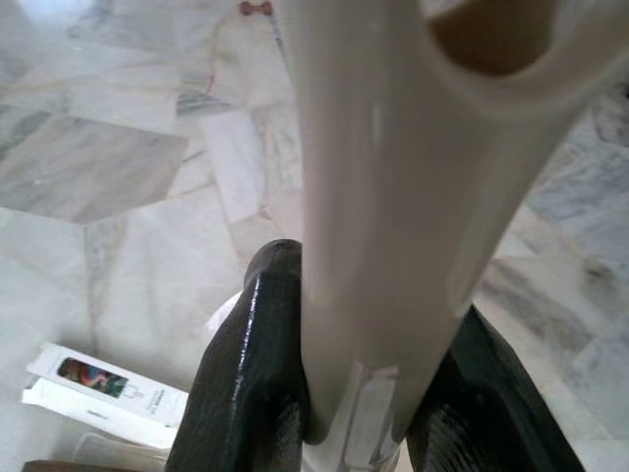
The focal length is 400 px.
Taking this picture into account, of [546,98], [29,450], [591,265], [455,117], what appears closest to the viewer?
[455,117]

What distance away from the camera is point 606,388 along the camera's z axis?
2.528 ft

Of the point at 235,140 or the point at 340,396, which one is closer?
the point at 340,396

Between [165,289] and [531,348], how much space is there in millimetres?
741

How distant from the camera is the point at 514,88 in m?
0.064

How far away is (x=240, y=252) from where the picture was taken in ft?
2.804

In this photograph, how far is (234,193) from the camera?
933mm

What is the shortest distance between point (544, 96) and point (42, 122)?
4.139 feet

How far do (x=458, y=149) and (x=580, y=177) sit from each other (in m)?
1.122

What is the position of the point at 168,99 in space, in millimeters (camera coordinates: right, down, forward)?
(-411, -370, 1094)

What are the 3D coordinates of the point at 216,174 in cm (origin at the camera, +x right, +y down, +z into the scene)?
(-24.4, -14.4, 96.0)

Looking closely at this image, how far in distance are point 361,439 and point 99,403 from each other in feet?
2.422

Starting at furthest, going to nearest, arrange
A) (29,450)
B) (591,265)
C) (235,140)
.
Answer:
(235,140) > (591,265) > (29,450)

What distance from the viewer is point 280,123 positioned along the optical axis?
3.449 ft

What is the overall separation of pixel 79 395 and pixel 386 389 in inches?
30.32

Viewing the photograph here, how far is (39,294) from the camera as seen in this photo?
2.638ft

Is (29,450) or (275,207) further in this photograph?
(275,207)

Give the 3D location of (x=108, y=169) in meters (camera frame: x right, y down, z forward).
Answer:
(-0.507, -0.157, 0.964)

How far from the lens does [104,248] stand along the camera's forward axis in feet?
2.813

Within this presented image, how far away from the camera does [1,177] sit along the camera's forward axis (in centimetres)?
94.8

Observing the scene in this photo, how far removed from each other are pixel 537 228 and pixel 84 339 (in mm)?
972

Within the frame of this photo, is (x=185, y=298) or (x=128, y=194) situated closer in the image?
(x=185, y=298)

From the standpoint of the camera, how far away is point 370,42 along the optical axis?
58 millimetres
